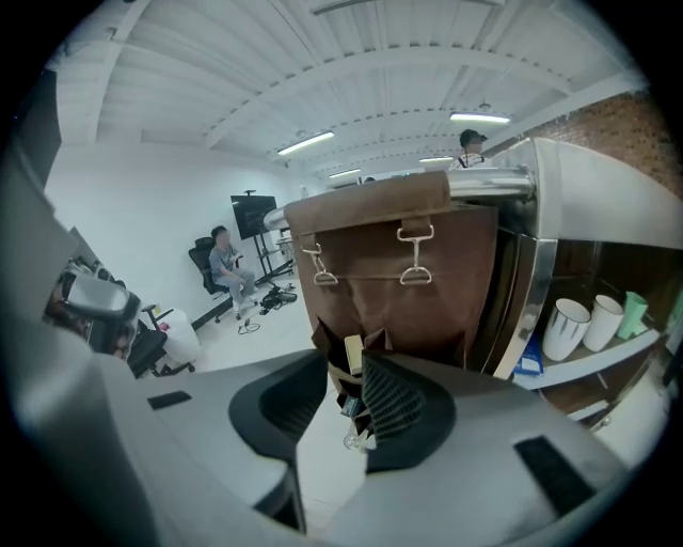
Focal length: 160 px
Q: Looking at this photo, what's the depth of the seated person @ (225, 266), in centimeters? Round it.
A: 198 centimeters
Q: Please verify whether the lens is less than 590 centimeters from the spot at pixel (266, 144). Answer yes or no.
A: yes
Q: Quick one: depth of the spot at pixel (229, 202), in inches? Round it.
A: 95 inches
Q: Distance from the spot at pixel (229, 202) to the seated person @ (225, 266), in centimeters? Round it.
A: 129 centimeters
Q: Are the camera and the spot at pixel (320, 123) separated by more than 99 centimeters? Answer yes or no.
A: yes
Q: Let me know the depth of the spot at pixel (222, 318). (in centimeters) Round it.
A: 207 centimeters
